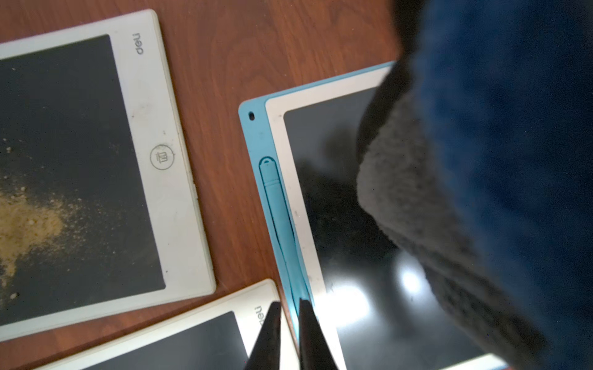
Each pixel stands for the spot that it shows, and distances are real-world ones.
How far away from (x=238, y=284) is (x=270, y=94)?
10.9 cm

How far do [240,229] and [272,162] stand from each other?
0.043m

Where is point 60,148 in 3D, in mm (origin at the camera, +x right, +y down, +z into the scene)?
(-134, -23, 120)

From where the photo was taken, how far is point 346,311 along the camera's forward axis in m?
0.127

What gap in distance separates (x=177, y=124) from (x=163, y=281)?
87 mm

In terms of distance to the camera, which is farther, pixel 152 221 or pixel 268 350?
pixel 152 221

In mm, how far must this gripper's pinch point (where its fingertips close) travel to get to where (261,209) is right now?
53

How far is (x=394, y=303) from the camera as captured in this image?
0.418ft

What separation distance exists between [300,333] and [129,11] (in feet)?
0.605

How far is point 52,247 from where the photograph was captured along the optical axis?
12.1 centimetres

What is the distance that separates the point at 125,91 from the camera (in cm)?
12.2

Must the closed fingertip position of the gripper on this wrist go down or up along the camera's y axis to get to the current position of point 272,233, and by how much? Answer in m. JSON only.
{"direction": "up", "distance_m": 0.026}

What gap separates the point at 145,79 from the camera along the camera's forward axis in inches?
4.80

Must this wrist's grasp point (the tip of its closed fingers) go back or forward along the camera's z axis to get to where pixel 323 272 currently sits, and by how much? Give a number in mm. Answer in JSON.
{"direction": "forward", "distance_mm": 31}

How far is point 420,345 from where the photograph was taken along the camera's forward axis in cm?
12.8

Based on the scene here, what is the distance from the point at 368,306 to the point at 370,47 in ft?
0.490

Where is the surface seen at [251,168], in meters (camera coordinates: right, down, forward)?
(-0.024, -0.012, 0.125)

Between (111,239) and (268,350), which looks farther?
(111,239)

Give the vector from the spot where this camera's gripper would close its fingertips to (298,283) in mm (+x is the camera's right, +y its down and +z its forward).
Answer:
(4, 2, 30)

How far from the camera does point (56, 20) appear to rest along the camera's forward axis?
121mm

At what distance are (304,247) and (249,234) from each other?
3.4 centimetres

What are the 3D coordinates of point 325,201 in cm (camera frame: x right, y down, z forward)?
(2.1, 0.6, 12.5)

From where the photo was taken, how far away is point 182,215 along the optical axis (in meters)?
0.122

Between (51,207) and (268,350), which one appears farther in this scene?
(51,207)

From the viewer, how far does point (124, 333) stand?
0.123 metres
